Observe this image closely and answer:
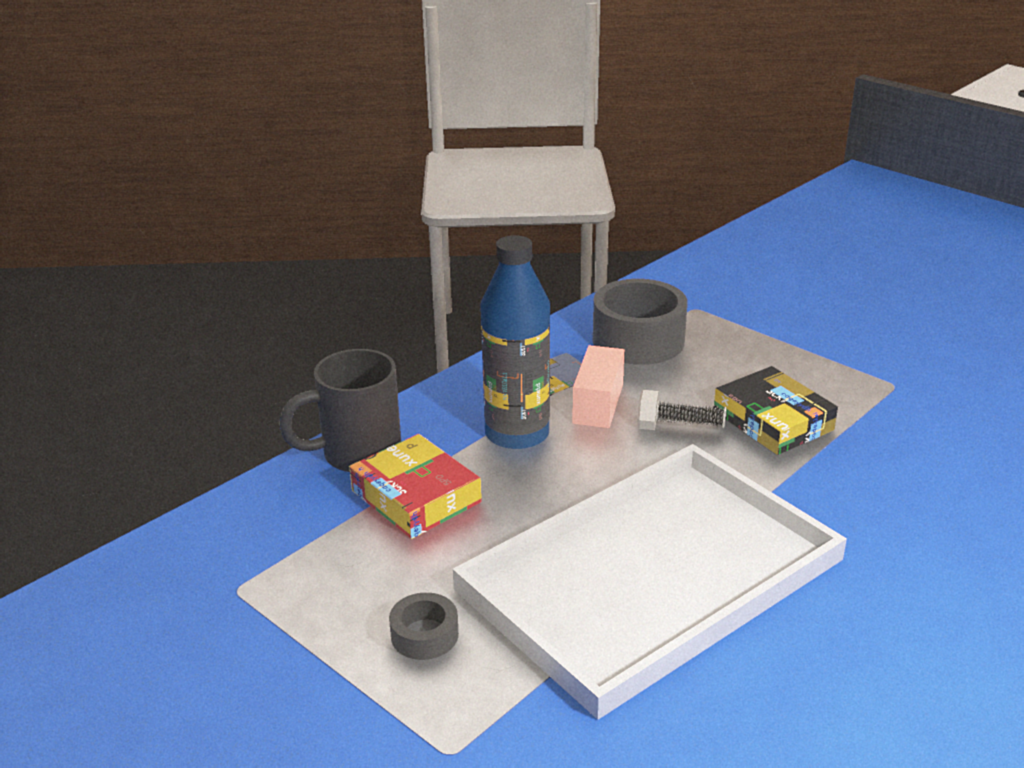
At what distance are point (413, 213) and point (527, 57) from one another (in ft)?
2.39

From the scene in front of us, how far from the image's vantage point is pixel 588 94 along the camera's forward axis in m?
2.88

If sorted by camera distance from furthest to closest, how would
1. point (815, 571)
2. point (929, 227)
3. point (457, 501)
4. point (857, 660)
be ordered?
point (929, 227)
point (457, 501)
point (815, 571)
point (857, 660)

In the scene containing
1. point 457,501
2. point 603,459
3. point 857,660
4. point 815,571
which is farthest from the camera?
point 603,459

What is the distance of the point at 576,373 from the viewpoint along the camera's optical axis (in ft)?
3.80

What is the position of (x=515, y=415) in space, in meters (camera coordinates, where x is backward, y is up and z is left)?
(-1.032, -0.028, -0.003)

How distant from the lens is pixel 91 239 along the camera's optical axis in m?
3.44

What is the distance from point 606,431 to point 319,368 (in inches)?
10.47

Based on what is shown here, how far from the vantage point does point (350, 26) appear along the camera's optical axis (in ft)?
10.26

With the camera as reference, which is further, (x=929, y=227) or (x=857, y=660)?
(x=929, y=227)

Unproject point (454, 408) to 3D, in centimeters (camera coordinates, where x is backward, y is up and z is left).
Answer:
(-111.2, -2.3, 5.5)

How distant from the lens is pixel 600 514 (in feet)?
3.16

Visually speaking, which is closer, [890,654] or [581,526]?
[890,654]

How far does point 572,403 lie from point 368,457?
0.716ft

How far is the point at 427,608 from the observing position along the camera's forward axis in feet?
2.83

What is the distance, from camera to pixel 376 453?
100.2cm

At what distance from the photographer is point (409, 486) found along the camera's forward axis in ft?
3.16

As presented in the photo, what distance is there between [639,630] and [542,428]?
253 mm

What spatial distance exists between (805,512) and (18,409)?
92.18 inches

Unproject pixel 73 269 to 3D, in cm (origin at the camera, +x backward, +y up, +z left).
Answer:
(-346.1, 33.8, 129.5)

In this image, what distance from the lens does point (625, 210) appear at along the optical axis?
11.266 feet

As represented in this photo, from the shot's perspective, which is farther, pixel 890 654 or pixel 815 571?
pixel 815 571

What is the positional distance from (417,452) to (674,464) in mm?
220
